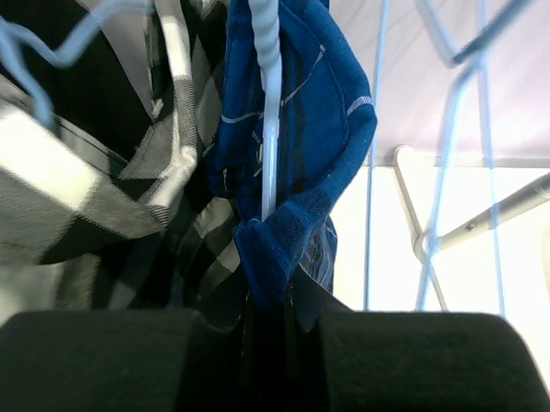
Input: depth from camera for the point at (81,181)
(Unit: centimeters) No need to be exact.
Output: I'd estimate 12 centimeters.
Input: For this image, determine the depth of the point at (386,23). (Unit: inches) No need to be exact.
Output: Close to 14 inches.
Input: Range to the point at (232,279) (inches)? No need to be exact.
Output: Around 4 inches.
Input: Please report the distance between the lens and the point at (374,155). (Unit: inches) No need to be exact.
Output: The depth is 22 inches.
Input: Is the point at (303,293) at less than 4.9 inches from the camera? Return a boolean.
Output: True
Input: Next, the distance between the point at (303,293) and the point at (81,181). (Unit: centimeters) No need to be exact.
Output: Somewhere around 9 centimeters.
